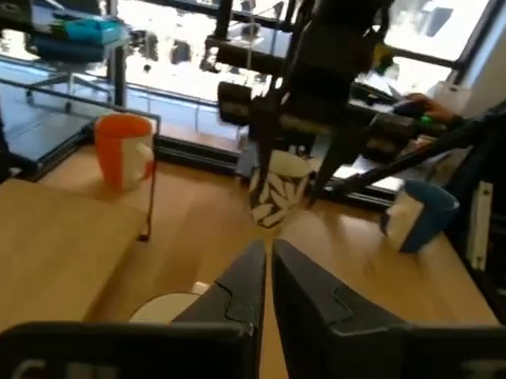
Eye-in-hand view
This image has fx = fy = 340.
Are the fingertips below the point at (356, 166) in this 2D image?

yes

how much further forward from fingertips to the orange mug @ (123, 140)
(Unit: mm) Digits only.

394

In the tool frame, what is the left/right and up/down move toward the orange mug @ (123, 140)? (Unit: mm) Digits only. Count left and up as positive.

(172, -42)

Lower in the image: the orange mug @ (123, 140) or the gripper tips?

the gripper tips

